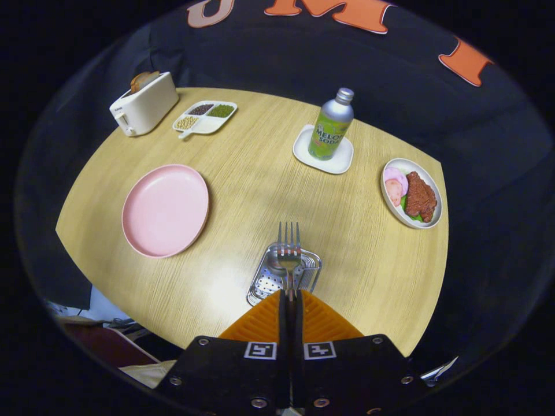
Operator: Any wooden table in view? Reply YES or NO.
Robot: YES
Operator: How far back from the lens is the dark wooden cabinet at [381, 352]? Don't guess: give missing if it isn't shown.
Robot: missing
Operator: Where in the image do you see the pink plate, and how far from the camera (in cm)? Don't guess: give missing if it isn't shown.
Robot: [165, 209], 32.0cm
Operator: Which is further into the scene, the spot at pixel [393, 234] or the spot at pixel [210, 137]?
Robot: the spot at pixel [210, 137]
